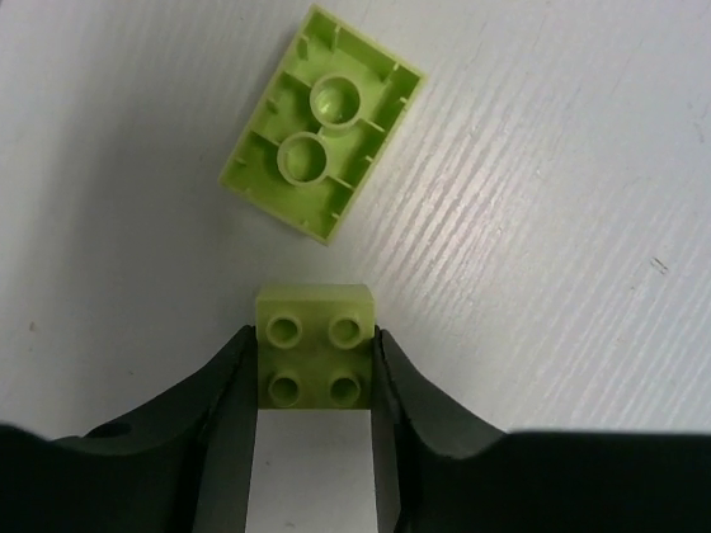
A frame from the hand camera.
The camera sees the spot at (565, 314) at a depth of 0.155 m.
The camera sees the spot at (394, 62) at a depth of 0.118 m.
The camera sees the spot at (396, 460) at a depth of 0.080 m.
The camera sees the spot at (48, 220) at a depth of 0.138 m.
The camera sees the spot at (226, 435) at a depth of 0.095 m.
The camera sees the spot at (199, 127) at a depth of 0.138 m.
